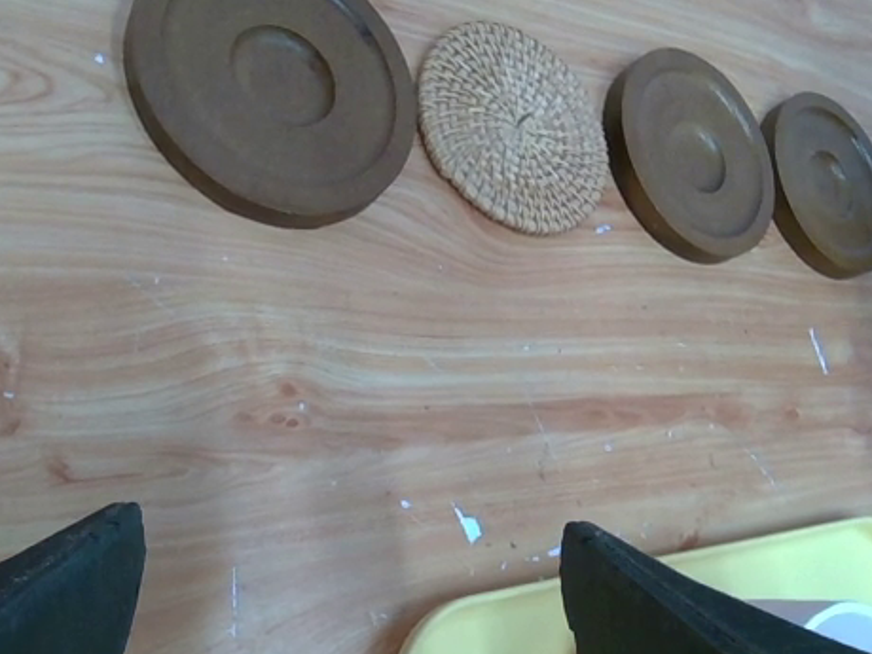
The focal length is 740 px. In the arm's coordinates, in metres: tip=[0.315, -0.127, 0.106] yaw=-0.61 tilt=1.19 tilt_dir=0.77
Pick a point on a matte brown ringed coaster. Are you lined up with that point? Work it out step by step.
Matte brown ringed coaster: pixel (272, 82)
Going straight down, the gripper lands at: (221, 568)
Gap right in the picture ≈ 0.003 m
Gap up in the picture ≈ 0.173 m
Picture right, in the arm's axes = (cos(yaw), sin(yaw)) = (cos(-0.61), sin(-0.61)) = (0.820, -0.573)
Picture up, in the arm's axes = (-sin(yaw), cos(yaw)) = (0.573, 0.820)
Move = gap right × picture right + gap up × picture up = 0.003 × (0.820, -0.573) + 0.173 × (0.573, 0.820) = (0.102, 0.140) m
Goal = tip + move = (0.315, -0.127) + (0.102, 0.140) = (0.417, 0.013) m
Distance to move = √(0.102² + 0.140²) = 0.173 m
Lined up (within 0.02 m)? 0.173 ≥ 0.02, so no
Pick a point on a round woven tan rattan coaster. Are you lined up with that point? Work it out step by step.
Round woven tan rattan coaster: pixel (512, 129)
Going straight down, the gripper lands at: (221, 568)
Gap right in the picture ≈ 0.110 m
Gap up in the picture ≈ 0.192 m
Picture right, in the arm's axes = (cos(yaw), sin(yaw)) = (cos(-0.61), sin(-0.61)) = (0.820, -0.573)
Picture up, in the arm's axes = (-sin(yaw), cos(yaw)) = (0.573, 0.820)
Move = gap right × picture right + gap up × picture up = 0.110 × (0.820, -0.573) + 0.192 × (0.573, 0.820) = (0.200, 0.094) m
Goal = tip + move = (0.315, -0.127) + (0.200, 0.094) = (0.515, -0.033) m
Distance to move = √(0.200² + 0.094²) = 0.221 m
Lined up (within 0.02 m)? 0.221 ≥ 0.02, so no
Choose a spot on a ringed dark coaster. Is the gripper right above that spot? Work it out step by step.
Ringed dark coaster: pixel (836, 199)
Going straight down, the gripper lands at: (221, 568)
Gap right in the picture ≈ 0.338 m
Gap up in the picture ≈ 0.227 m
Picture right, in the arm's axes = (cos(yaw), sin(yaw)) = (cos(-0.61), sin(-0.61)) = (0.820, -0.573)
Picture up, in the arm's axes = (-sin(yaw), cos(yaw)) = (0.573, 0.820)
Move = gap right × picture right + gap up × picture up = 0.338 × (0.820, -0.573) + 0.227 × (0.573, 0.820) = (0.407, -0.008) m
Goal = tip + move = (0.315, -0.127) + (0.407, -0.008) = (0.722, -0.135) m
Distance to move = √(0.407² + (-0.008)²) = 0.407 m
Lined up (within 0.02 m)? 0.407 ≥ 0.02, so no
